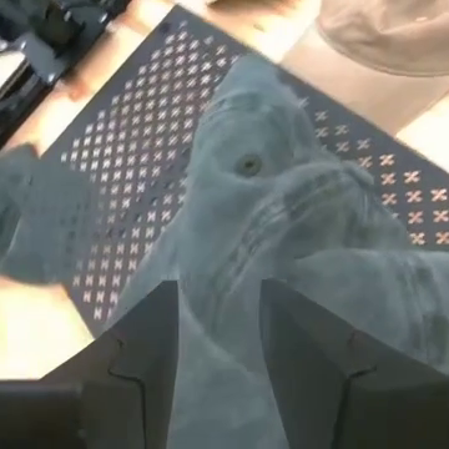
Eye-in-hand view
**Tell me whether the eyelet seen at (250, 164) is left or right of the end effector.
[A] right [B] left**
A

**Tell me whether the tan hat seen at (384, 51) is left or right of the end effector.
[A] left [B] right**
B

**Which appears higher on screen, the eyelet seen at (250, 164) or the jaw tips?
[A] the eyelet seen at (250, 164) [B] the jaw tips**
A

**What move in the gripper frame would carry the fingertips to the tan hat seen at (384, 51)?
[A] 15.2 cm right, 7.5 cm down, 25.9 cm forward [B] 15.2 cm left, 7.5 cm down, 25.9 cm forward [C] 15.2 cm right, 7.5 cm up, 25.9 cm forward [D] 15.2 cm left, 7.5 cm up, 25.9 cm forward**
C

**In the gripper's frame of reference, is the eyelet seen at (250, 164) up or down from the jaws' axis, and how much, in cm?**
1.5 cm up

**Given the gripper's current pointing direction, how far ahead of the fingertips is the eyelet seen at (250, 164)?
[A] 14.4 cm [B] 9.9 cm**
B

